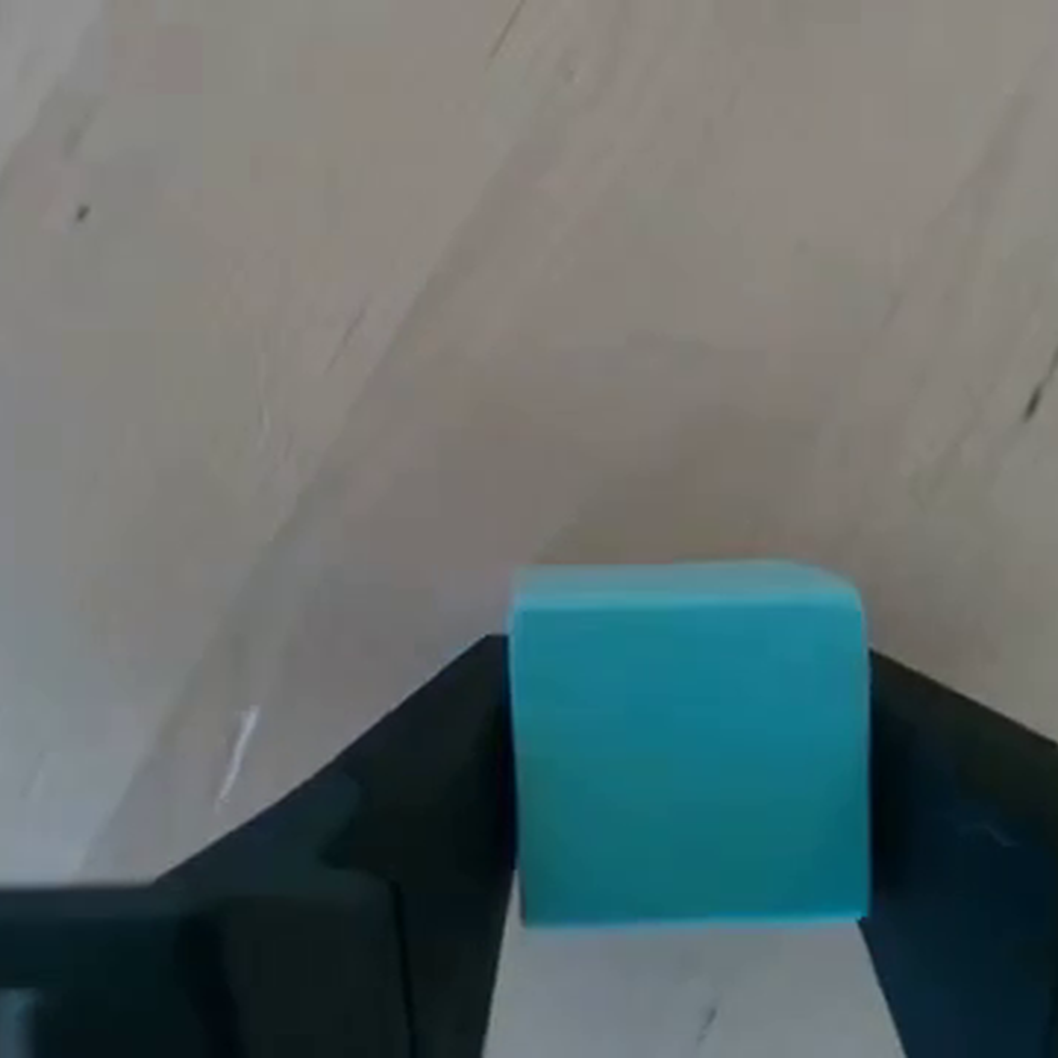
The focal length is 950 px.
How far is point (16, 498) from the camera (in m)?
0.102
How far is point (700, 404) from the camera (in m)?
0.103
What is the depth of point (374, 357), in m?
0.102
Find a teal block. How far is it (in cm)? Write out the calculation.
Location: (689, 745)
Edge pixels: (516, 746), (866, 742)
Apparent size = √((866 - 516)² + (746 - 742)²) = 350 px
Actual size ≈ 3.0 cm
Depth = focal length · actual size / apparent size = 950 · 3.0 / 350 = 8.1 cm
